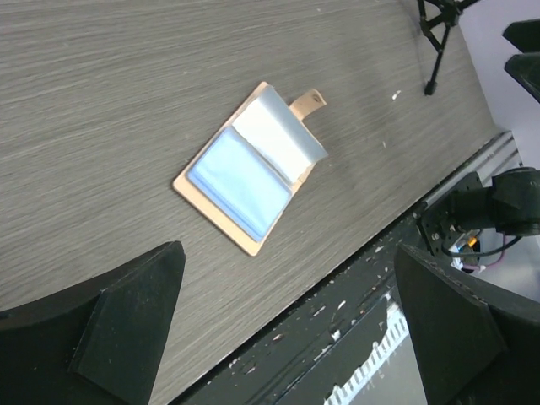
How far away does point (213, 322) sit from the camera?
329 mm

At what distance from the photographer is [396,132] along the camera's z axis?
514mm

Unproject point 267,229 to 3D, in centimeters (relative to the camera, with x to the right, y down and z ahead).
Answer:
(-0.2, 2.7, 36.4)

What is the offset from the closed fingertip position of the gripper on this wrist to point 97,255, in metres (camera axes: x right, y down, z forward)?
(-0.138, 0.022, 0.138)

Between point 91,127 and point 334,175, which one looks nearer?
point 91,127

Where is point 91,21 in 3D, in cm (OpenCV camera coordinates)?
(-14.6, -14.9, 30.8)

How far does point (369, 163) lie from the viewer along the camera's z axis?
47.2cm

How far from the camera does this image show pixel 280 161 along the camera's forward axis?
38.5cm

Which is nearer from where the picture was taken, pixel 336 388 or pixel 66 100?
pixel 66 100

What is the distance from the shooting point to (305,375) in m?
0.370

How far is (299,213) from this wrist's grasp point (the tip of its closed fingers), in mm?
251

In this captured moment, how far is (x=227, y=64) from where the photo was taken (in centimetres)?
37.4

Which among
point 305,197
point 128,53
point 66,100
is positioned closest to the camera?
point 66,100

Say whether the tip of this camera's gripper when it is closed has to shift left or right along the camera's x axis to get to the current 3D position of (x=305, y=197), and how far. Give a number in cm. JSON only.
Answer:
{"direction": "right", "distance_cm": 3.4}

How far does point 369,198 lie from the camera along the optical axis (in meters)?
0.464

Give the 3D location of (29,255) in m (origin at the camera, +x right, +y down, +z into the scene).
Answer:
(-0.168, 0.037, 0.264)

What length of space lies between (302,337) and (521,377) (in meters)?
0.332

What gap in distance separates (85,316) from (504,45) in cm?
81.3

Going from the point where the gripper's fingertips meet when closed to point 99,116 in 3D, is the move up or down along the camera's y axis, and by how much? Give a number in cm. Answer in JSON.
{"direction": "up", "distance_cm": 8.8}

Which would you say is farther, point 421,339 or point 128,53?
point 128,53

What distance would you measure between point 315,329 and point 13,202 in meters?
0.293

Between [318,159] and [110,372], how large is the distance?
326 millimetres

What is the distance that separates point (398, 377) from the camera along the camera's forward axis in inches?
17.52

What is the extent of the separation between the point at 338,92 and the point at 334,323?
0.923 ft

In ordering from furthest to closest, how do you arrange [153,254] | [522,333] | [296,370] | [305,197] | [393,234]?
[393,234] > [305,197] > [296,370] > [153,254] > [522,333]

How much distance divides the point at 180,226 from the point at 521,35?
341 mm

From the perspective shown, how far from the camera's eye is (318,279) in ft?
1.311
